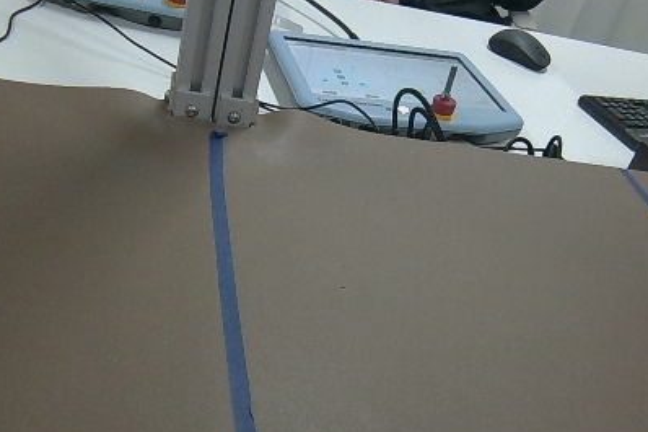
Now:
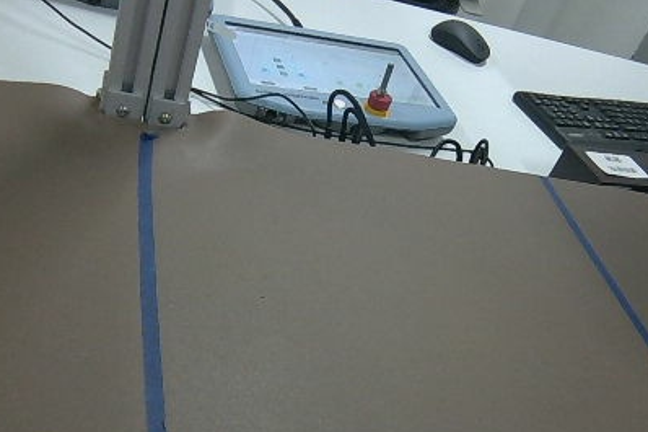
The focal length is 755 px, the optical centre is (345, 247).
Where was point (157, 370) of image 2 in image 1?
[240, 358]
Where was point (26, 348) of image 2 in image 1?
[107, 336]
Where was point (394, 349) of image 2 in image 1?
[485, 337]
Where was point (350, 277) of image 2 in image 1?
[432, 267]
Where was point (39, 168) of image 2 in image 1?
[112, 166]
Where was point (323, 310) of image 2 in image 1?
[406, 299]
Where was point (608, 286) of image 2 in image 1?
out of view
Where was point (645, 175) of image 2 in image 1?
out of view
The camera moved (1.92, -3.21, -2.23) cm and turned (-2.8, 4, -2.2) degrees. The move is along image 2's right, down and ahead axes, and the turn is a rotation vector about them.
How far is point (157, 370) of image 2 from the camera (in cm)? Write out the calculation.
Same point in image 1: (240, 358)
Lens distortion: small
Without the rotation = (240, 358) rotated by (2.8, -4, 2.2) degrees = (183, 317)
Shift in y = 317 − 370 = -53 px
Pixels from centre = 317 − 247 = 70 px
Depth = (focal length × move down − pixels from centre × move ahead) / shift = (755 × (-3.21) − 70 × (-2.23)) / (-53) = (-2423.55 − (-156.1)) / (-53) = -2267.45 / (-53) = 42.8 cm
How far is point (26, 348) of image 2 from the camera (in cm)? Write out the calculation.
Same point in image 1: (107, 336)
Lens distortion: small
Without the rotation = (107, 336) rotated by (2.8, -4, 2.2) degrees = (46, 290)
Shift in y = 290 − 348 = -58 px
Pixels from centre = 290 − 247 = 43 px
Depth = (focal length × move down − pixels from centre × move ahead) / shift = (755 × (-3.21) − 43 × (-2.23)) / (-58) = (-2423.55 − (-95.89)) / (-58) = -2327.66 / (-58) = 40.1 cm
